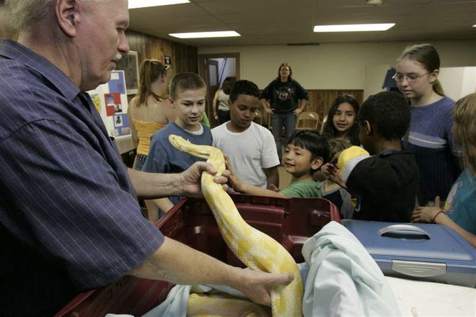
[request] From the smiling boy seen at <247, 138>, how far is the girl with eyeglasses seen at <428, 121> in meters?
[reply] Around 0.82 m.
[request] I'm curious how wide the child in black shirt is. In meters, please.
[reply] Around 0.30 m.
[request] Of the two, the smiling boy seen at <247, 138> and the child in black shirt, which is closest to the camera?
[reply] The child in black shirt.
